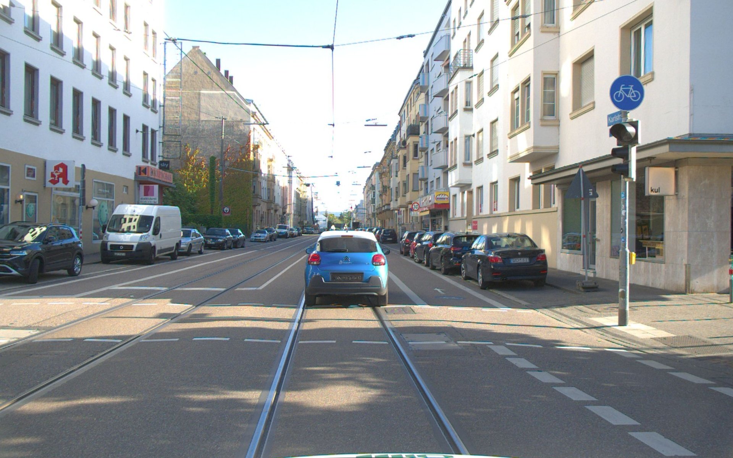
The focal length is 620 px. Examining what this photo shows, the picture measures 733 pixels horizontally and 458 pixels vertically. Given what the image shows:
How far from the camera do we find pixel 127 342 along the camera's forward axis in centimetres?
829

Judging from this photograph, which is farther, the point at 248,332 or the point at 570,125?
the point at 570,125

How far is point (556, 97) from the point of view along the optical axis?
22681 mm

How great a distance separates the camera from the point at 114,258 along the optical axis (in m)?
25.3

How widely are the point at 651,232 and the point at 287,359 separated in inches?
584

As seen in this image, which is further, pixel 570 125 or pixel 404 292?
pixel 570 125

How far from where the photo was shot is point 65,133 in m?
26.7

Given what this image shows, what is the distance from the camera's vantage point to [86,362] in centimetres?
694

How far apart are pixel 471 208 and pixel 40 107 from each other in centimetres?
2466

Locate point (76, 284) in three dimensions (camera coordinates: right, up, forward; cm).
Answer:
(-815, -156, 1697)

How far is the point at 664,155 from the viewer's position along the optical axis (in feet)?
46.2

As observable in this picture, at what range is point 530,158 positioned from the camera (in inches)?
975

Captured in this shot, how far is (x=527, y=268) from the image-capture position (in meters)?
16.5

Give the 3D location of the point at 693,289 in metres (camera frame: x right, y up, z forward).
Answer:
(7.30, -1.39, 14.00)

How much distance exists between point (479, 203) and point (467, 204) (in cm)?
287

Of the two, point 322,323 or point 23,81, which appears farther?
point 23,81

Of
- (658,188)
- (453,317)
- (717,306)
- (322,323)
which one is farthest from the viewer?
(658,188)

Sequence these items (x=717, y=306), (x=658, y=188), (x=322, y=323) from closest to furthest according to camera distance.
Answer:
(x=322, y=323)
(x=717, y=306)
(x=658, y=188)

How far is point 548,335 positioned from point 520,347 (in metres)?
1.46

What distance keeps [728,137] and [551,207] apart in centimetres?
943

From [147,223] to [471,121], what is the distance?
20144 millimetres

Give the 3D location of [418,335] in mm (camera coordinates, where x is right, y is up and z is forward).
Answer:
(673, -1548, 9082)

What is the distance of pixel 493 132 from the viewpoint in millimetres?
33235
